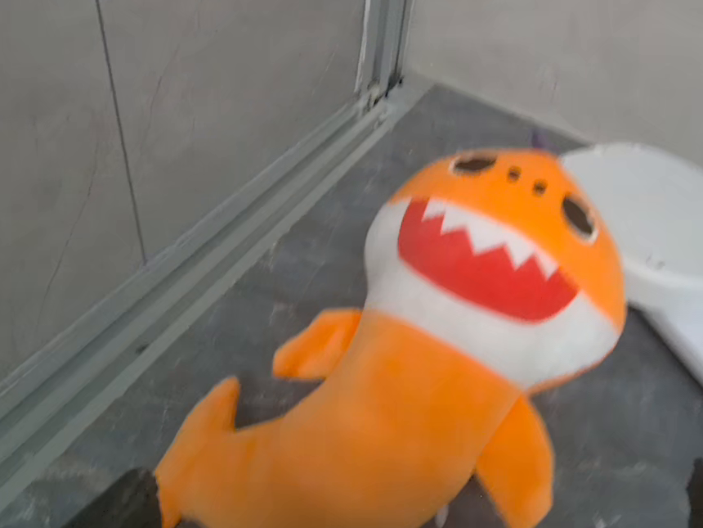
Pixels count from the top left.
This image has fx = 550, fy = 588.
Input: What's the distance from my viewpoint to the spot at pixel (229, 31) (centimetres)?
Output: 36.2
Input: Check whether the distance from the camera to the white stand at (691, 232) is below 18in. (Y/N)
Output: Y
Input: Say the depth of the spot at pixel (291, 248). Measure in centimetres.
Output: 33.5
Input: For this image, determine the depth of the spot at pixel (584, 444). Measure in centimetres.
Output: 25.9
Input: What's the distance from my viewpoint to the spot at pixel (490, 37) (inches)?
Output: 18.9
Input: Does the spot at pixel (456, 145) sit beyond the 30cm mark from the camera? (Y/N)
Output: Y
